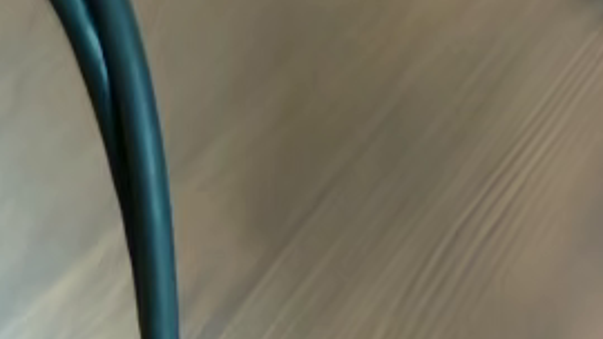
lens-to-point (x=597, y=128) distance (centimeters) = 68.2
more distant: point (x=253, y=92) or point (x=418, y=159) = point (x=418, y=159)
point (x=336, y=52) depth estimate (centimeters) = 50.9
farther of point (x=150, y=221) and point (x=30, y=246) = point (x=30, y=246)
